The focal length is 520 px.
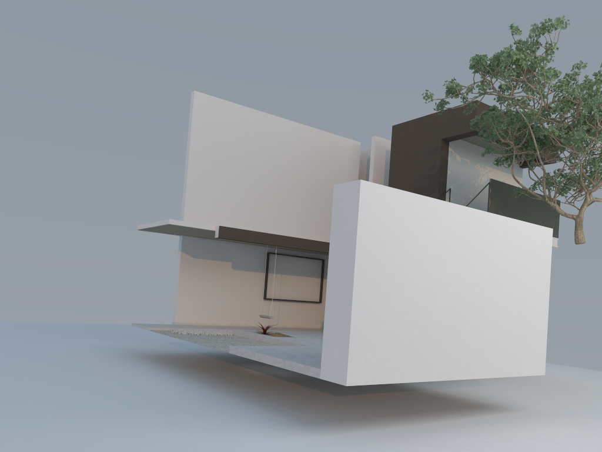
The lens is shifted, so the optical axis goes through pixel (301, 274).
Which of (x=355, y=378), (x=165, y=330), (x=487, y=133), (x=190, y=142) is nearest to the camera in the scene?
(x=355, y=378)

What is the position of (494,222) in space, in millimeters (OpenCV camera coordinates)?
(2780, -761, 7471)

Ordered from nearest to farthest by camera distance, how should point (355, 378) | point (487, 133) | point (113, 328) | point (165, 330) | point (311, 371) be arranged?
1. point (355, 378)
2. point (311, 371)
3. point (487, 133)
4. point (165, 330)
5. point (113, 328)

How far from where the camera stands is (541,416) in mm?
8156

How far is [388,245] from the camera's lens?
624 cm

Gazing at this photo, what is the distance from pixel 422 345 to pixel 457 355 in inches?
27.9

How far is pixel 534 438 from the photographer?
671 cm

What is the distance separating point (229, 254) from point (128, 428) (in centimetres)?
803

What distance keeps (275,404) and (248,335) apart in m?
3.38

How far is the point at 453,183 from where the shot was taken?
521 inches

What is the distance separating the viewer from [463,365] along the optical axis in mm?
7098

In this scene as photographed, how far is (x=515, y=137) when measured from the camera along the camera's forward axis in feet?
35.8

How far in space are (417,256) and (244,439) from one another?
3033mm

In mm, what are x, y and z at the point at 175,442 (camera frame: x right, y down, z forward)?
(-1312, 1745, 5425)

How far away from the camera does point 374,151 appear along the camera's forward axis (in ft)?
50.4

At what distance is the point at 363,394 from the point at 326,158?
8439 millimetres

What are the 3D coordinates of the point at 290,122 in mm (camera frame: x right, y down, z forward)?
(-289, -4293, 14581)

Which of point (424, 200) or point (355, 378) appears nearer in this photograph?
point (355, 378)

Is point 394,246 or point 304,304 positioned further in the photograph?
point 304,304

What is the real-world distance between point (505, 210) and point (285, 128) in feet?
20.6

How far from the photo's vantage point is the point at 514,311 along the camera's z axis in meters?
7.80

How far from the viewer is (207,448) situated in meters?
5.30

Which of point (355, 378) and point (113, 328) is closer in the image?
point (355, 378)
